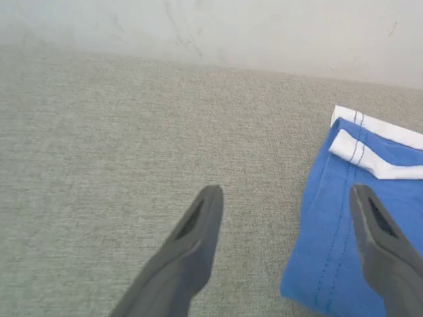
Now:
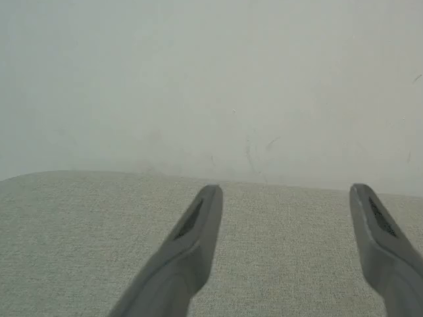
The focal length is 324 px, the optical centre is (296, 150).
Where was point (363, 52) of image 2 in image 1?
out of view
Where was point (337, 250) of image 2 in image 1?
[280, 179]
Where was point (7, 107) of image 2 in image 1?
out of view
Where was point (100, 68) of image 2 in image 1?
out of view
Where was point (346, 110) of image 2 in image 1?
out of view
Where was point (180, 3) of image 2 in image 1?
out of view
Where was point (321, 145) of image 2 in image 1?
[276, 8]
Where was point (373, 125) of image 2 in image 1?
out of view
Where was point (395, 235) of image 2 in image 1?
on the gripper
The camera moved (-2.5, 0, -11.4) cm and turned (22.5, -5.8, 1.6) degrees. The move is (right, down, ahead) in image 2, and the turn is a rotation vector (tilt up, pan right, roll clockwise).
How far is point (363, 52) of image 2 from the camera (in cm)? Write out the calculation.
In image 1: out of view, so can't triangulate
Depth by eye ≈ 44.8 cm
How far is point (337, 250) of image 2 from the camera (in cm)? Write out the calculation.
In image 1: (280, 179)
Lens distortion: small
With the camera's turn undone = (280, 179) rotated by (-22.5, 5.8, -1.6) degrees = (316, 320)
Parallax in y = 320 - 250 = 70 px
Pixels from centre = 320 - 150 = 170 px
Depth = (focal length · move down - pixels from centre · move ahead) / parallax = (324 · 0 - 170 · (-11.4)) / 70 = (0 - (-1938)) / 70 = 1938 / 70 = 27.7 cm
